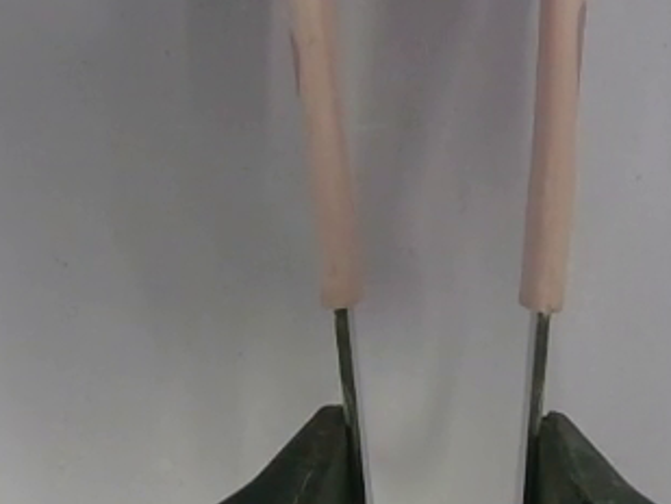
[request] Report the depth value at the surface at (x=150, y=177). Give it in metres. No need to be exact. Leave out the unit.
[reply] 0.17
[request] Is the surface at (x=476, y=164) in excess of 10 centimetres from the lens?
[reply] Yes.
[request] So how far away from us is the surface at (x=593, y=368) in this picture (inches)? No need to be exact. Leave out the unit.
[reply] 7
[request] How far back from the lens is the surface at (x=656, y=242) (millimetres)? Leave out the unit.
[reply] 177
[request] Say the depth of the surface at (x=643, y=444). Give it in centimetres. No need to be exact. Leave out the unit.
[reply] 19
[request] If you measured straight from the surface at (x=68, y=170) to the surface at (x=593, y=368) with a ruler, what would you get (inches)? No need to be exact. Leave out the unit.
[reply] 4
